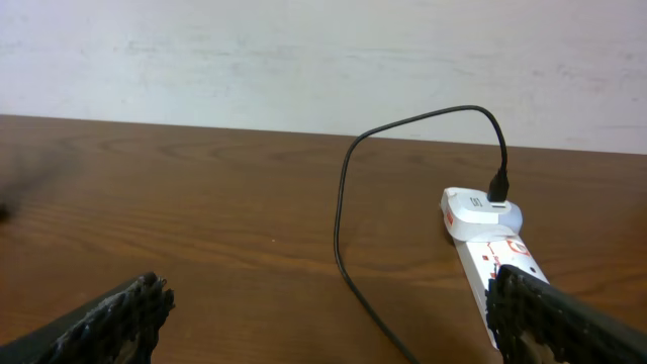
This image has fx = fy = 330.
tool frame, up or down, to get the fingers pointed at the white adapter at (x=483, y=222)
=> The gripper should go down.
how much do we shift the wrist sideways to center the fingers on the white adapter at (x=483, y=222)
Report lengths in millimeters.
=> My estimate is 162 mm to the right.
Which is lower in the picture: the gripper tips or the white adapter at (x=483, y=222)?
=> In the picture, the gripper tips appear lower than the white adapter at (x=483, y=222).
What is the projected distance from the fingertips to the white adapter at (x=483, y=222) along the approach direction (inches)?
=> 8.3 in ahead.
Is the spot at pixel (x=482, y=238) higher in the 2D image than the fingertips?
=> Yes.
